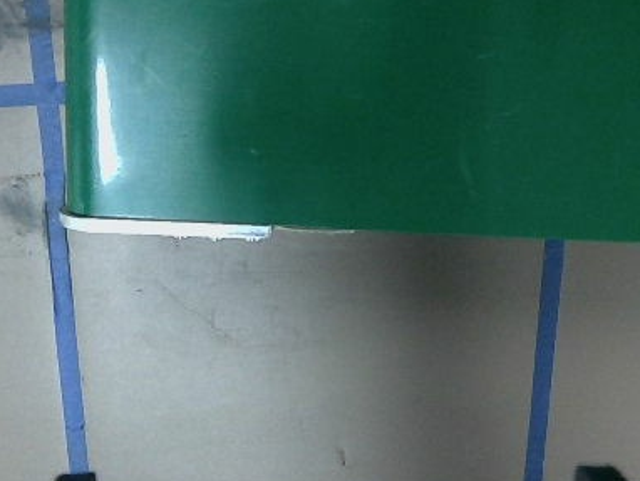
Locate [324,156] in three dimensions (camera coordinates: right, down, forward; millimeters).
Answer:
(2, -32, 293)

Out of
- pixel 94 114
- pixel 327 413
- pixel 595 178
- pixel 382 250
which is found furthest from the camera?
pixel 327 413

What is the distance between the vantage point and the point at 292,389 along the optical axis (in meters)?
0.402

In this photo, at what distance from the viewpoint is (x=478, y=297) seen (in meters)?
0.394

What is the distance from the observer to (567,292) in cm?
39.7

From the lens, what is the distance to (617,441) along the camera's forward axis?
1.397 feet

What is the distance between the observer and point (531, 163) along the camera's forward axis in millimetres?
301

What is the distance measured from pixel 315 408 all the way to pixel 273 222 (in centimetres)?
14.4

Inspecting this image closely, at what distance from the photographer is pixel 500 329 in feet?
1.312

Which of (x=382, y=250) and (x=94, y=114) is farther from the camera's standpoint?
(x=382, y=250)

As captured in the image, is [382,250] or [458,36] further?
[382,250]

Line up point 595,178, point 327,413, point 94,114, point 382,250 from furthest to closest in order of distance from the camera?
point 327,413 → point 382,250 → point 595,178 → point 94,114

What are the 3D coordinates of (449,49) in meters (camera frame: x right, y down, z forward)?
(0.048, -0.071, 0.287)

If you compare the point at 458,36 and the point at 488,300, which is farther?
the point at 488,300

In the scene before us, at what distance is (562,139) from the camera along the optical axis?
300 mm

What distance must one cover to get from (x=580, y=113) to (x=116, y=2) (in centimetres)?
17.7

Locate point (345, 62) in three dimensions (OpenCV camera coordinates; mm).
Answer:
(10, -66, 285)

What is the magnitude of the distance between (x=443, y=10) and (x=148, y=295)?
0.197 m

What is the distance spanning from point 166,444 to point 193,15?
0.232 m

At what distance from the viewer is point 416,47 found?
0.937 ft

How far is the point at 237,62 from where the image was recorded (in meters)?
0.282

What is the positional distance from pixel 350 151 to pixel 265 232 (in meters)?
0.045
